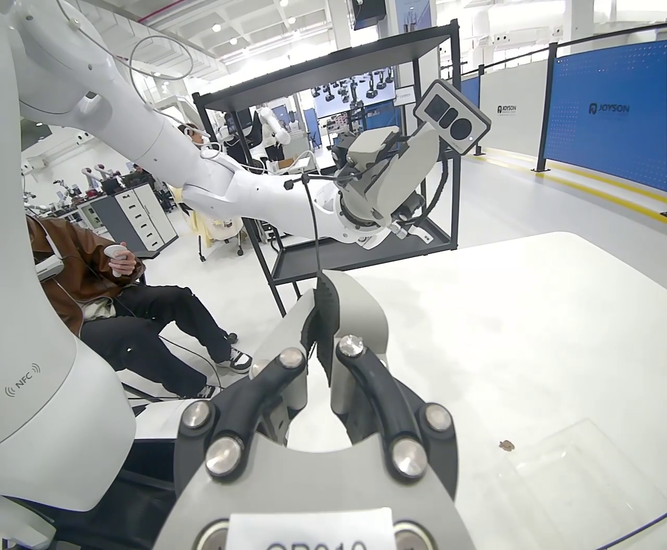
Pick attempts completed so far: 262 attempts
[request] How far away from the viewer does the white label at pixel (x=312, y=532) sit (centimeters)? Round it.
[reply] 4 centimetres.
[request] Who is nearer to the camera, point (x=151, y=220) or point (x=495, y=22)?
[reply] Point (x=151, y=220).
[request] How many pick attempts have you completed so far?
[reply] 262 attempts
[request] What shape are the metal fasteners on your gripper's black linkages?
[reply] They are round.
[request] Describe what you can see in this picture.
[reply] A gripper points over a white table with a small brown bit and a clear plastic item on it, while a white robot arm, a black shelf, a seated person holding a cup and blue and white partitions fill the bright workspace beyond.
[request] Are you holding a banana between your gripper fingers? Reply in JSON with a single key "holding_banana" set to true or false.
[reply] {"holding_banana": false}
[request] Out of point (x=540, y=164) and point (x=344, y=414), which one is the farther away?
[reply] Point (x=540, y=164).
